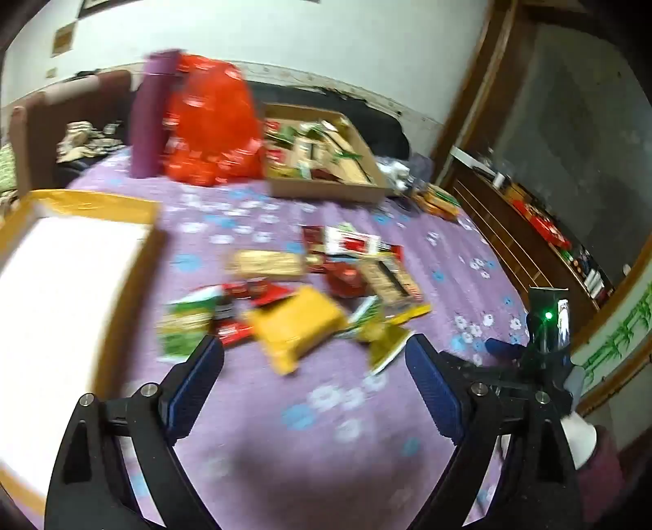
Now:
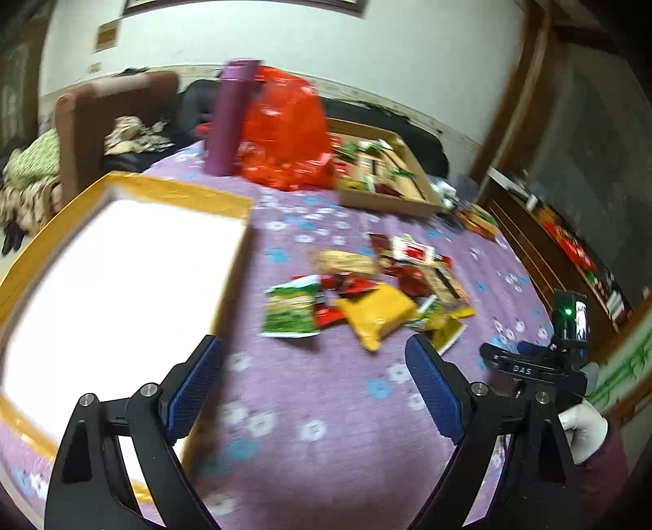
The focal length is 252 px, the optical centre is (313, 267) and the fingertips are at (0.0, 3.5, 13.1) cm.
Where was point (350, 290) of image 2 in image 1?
[261, 300]
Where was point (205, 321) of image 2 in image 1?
[90, 348]
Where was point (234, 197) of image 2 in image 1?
[143, 201]
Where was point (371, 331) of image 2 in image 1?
[284, 350]
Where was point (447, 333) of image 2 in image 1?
[387, 345]
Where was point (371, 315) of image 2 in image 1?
[285, 330]
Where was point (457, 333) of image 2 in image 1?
[401, 343]
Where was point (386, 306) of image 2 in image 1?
[305, 317]
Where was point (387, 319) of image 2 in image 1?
[305, 333]
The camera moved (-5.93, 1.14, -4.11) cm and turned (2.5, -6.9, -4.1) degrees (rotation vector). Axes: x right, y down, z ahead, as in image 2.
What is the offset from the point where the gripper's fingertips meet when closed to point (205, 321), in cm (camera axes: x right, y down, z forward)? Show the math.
In image 1: (90, 348)
Lens distortion: too large to triangulate
Depth by eye ≈ 20.4 cm
Right of the camera ≈ -9.6 cm
Down from the camera ≈ 4.7 cm
From the fingertips = (right, down, depth) − fingertips = (-9.6, 4.7, 20.4) − (0.0, 3.5, 13.1) = (-9.6, 1.2, 7.3) cm
Would the fingertips close on that exact spot? no
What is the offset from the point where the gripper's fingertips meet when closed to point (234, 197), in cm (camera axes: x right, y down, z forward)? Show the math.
In image 1: (143, 201)
Lens distortion: too large to triangulate
Depth by eye ≈ 29.6 cm
Right of the camera ≈ -10.0 cm
Down from the camera ≈ -8.8 cm
From the fingertips = (right, down, depth) − fingertips = (-10.0, -8.8, 29.6) − (0.0, 3.5, 13.1) = (-10.0, -12.3, 16.5) cm
Would the fingertips close on that exact spot? no
